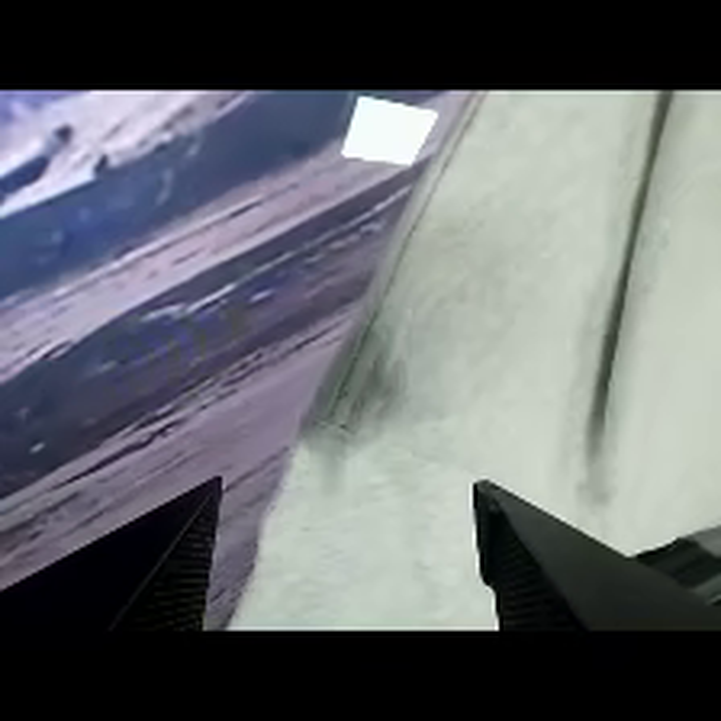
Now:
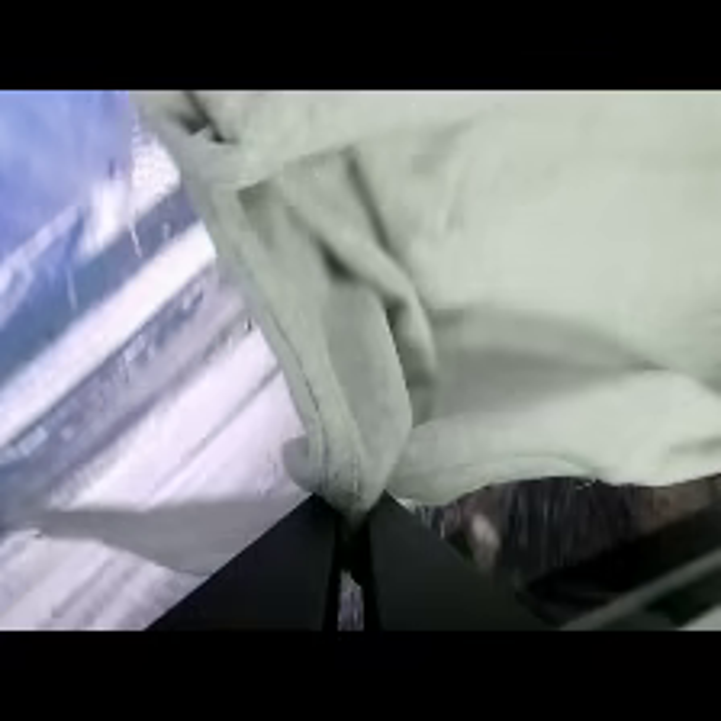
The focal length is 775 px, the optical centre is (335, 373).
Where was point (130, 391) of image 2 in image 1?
[329, 280]
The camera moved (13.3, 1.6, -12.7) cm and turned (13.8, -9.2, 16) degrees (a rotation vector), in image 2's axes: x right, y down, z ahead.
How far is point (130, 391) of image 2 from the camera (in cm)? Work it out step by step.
Match in image 1: (329, 280)
Lens distortion: small
Without the rotation = (329, 280) rotated by (-13.8, 9.2, -16) degrees = (454, 453)
Disparity in x = 454 - 130 = 324 px
Pixels from centre = 454 - 335 = 119 px
Depth = (focal length * move right - pixels from centre * move ahead) / disparity = (775 * 13.3 - 119 * (-12.7)) / 324 = (10307.5 - (-1511.3)) / 324 = 11818.8 / 324 = 36.5 cm
